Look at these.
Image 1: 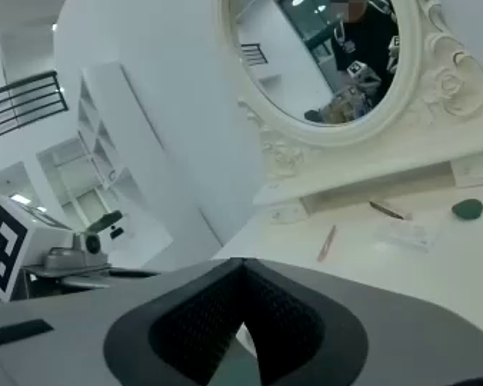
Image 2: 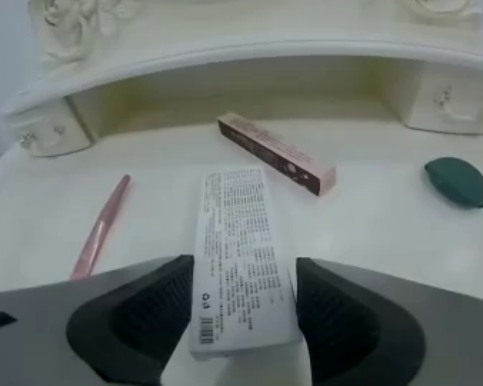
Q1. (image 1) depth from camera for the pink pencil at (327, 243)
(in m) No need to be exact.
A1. 0.47 m

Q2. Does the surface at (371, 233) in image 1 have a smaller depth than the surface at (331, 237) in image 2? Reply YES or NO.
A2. NO

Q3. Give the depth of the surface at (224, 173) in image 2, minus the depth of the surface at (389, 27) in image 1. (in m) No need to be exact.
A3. -0.16 m

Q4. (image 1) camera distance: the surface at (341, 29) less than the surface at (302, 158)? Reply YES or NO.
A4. YES

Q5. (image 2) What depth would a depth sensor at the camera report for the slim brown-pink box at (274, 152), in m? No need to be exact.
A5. 0.17 m

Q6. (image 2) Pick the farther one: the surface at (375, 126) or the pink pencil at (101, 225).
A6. the surface at (375, 126)

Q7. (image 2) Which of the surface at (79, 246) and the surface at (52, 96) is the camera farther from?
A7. the surface at (52, 96)

